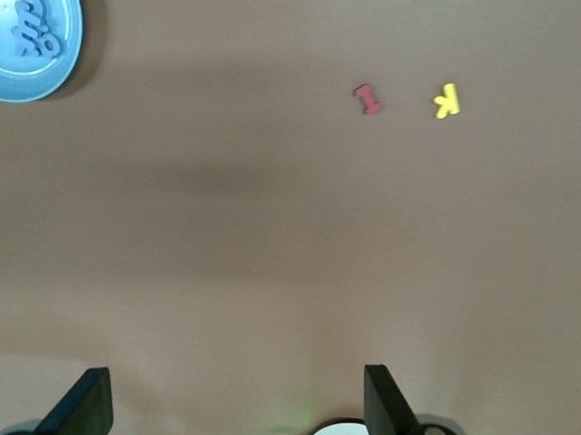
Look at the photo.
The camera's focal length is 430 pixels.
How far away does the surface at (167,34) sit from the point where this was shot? About 45.7 centimetres from the camera.
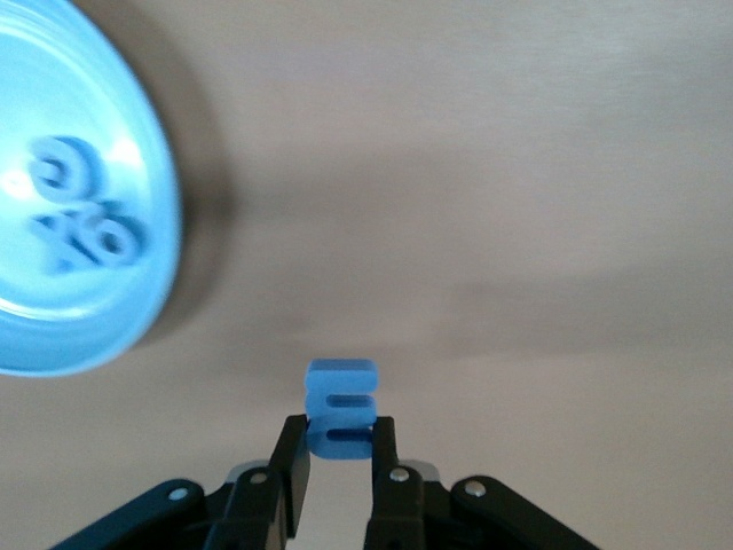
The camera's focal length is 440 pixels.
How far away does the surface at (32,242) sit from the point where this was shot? About 23.1 centimetres from the camera.
